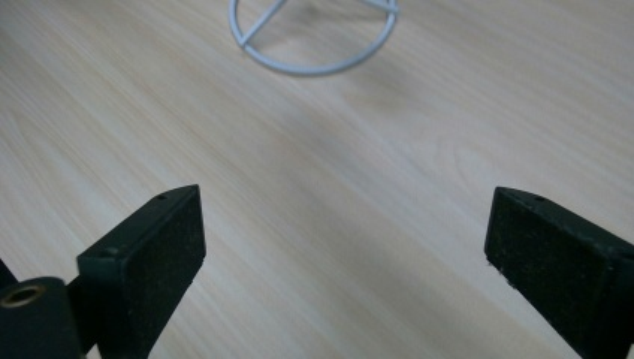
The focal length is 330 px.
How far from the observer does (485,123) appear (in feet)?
0.739

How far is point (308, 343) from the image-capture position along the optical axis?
0.188 metres

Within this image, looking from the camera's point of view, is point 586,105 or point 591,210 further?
point 586,105

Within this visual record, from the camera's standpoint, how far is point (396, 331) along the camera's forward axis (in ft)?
0.615

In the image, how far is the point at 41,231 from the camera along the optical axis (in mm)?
220

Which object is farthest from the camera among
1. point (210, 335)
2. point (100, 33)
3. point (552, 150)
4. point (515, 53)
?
point (100, 33)

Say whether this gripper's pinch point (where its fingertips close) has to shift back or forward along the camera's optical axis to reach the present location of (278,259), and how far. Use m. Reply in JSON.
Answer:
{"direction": "forward", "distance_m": 0.092}

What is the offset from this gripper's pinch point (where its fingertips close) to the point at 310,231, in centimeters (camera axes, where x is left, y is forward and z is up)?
(1.3, 9.7, -2.7)

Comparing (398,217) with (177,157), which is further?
(177,157)

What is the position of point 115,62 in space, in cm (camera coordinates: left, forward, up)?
(16.2, 26.0, 9.5)

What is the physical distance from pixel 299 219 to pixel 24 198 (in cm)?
19.7

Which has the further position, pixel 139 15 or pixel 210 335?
pixel 139 15

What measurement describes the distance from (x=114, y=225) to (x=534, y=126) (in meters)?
0.293

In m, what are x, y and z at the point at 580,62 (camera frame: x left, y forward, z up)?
(-0.194, 0.237, 0.086)

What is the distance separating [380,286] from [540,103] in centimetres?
17.1

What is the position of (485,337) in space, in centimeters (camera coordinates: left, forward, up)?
(-9.6, 18.4, -9.0)

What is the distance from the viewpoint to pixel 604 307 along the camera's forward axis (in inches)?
2.41

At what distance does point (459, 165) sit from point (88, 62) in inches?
11.69

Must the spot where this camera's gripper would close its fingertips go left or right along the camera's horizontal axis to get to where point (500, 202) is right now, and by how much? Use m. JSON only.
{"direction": "right", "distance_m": 0.042}

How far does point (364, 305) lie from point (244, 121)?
0.149 metres

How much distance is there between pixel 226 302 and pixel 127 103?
0.168 metres

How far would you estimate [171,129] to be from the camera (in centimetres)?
23.8

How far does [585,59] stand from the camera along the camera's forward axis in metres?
0.238

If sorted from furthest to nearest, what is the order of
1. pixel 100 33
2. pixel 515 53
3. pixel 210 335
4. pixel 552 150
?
pixel 100 33
pixel 515 53
pixel 552 150
pixel 210 335

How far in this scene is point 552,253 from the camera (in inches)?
2.85

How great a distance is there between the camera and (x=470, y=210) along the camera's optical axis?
20.7cm

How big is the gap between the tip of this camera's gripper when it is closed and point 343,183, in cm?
10.6
